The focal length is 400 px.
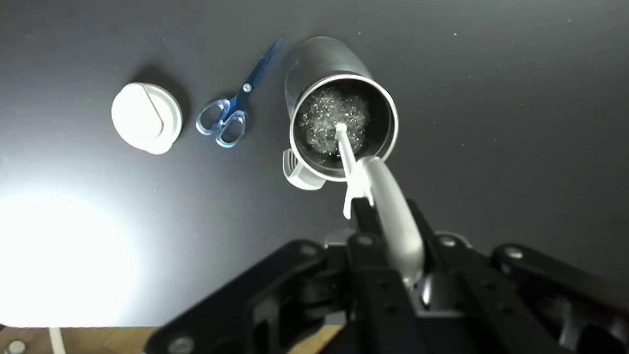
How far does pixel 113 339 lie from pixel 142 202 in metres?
1.328

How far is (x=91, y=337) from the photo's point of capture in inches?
62.75

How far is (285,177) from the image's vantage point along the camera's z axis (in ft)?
1.897

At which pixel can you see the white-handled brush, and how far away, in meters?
(383, 184), 0.159 meters

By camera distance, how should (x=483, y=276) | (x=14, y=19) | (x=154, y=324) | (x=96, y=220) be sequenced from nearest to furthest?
(x=483, y=276) → (x=14, y=19) → (x=96, y=220) → (x=154, y=324)

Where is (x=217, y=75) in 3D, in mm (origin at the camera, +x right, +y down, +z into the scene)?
(-124, -129, 511)

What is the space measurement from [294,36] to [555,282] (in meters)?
0.448

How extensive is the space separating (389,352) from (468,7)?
0.516 metres

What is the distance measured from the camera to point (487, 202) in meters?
0.616

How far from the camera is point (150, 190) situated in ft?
1.879

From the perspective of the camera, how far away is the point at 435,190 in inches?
23.64

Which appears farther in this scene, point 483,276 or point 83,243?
point 83,243

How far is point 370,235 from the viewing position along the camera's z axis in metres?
0.131

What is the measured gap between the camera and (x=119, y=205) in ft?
1.906

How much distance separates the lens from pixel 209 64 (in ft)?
1.655

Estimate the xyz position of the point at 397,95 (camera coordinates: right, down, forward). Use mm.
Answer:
(111, -110, 535)

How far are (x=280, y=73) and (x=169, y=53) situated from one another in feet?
0.453

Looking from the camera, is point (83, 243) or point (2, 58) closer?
point (2, 58)
